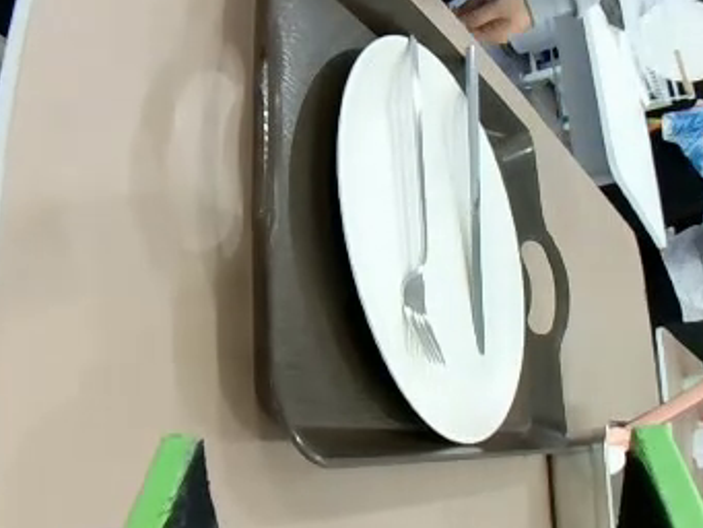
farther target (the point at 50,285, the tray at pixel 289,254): The tray at pixel 289,254
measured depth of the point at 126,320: 26.4 cm
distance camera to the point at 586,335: 81.5 cm
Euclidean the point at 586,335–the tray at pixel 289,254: 55.8 cm
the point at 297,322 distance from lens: 34.6 cm
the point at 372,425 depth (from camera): 38.4 cm
